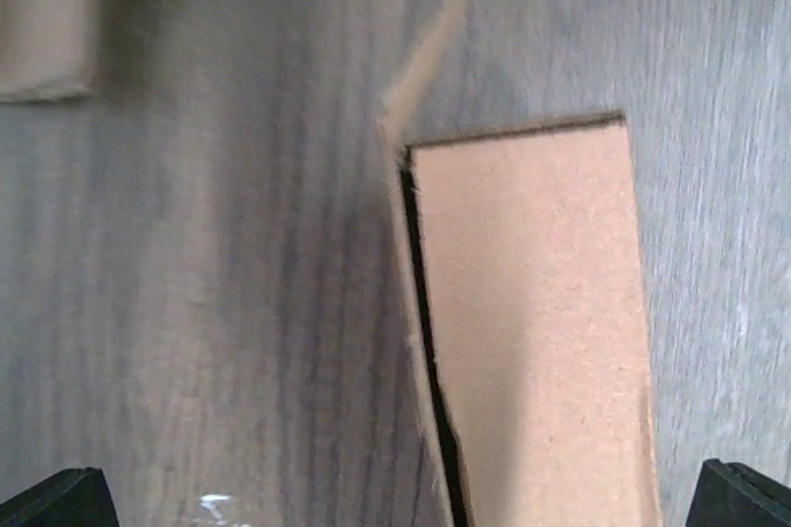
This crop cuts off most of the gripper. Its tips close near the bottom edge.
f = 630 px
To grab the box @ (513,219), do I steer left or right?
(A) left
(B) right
(B)

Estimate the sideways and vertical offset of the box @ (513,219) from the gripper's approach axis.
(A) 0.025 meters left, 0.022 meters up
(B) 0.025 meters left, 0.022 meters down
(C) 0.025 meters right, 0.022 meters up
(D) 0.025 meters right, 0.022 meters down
(C)

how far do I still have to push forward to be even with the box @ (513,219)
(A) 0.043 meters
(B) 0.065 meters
(B)

